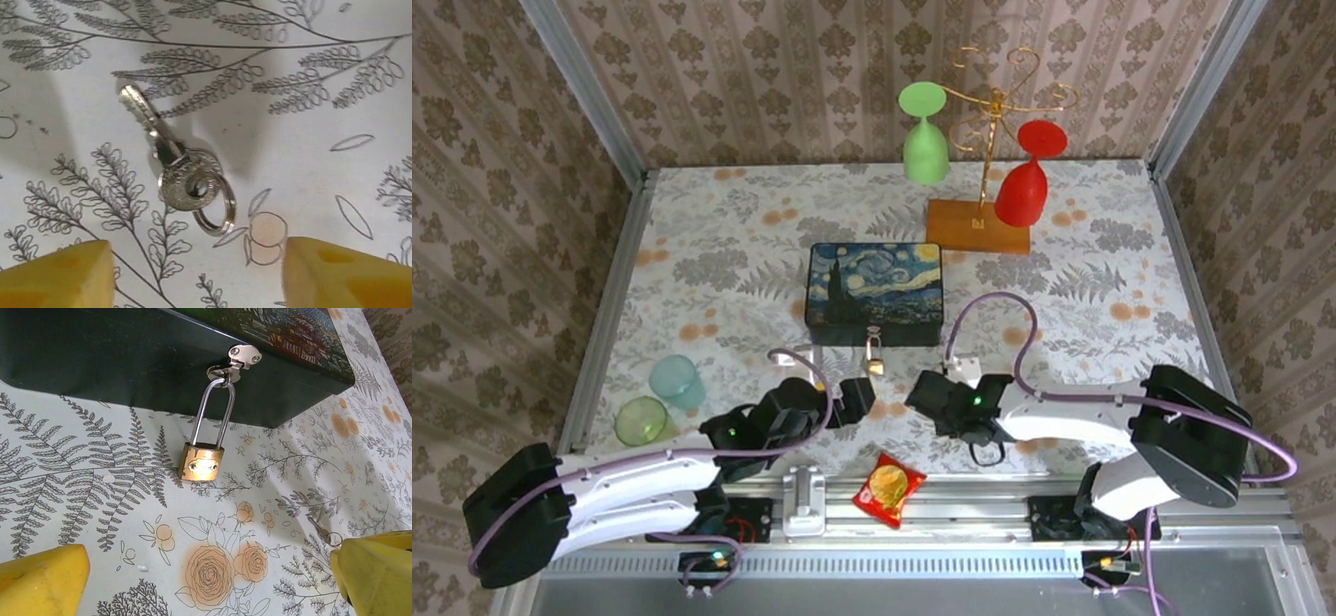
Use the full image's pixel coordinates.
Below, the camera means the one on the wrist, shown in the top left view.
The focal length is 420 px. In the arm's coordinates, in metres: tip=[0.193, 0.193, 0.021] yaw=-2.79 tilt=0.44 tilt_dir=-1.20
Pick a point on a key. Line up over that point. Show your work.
Key: pixel (174, 160)
Going straight down, the gripper lands at: (199, 245)
Error right in the picture ≈ -0.006 m
Error up in the picture ≈ 0.020 m
Picture right, in the arm's axes = (cos(yaw), sin(yaw)) = (cos(-2.79), sin(-2.79)) = (-0.939, -0.344)
Picture up, in the arm's axes = (-sin(yaw), cos(yaw)) = (0.344, -0.939)
Move = error right × picture right + error up × picture up = -0.006 × (-0.939, -0.344) + 0.020 × (0.344, -0.939) = (0.013, -0.017) m
Target = tip + move = (0.193, 0.193) + (0.013, -0.017) = (0.206, 0.176) m
Length of the move = √(0.013² + (-0.017)²) = 0.021 m
Lined up to begin with (within 0.02 m)? 0.021 ≥ 0.02, so no
